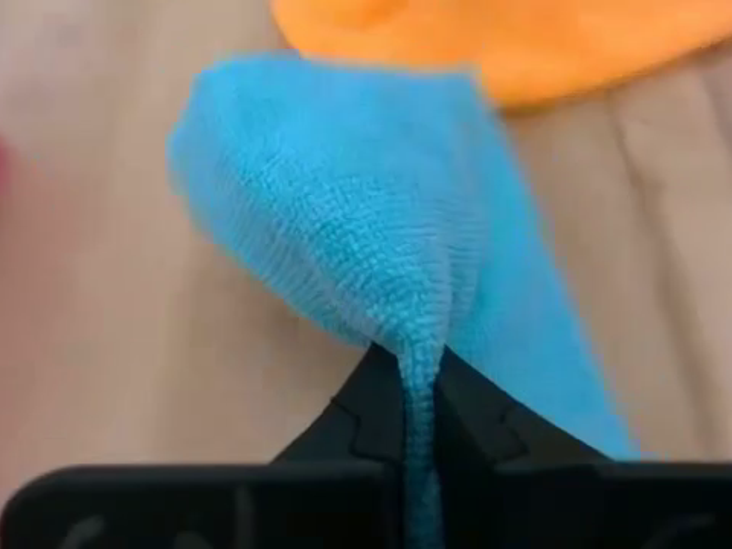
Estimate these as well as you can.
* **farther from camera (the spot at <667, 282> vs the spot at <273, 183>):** spot at <667, 282>
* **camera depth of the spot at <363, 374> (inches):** 3.4
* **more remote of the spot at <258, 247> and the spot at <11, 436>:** spot at <11, 436>
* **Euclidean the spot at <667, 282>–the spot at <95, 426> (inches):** 8.6
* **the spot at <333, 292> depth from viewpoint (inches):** 4.3
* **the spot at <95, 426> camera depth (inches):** 6.8
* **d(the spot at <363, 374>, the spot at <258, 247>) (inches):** 2.2
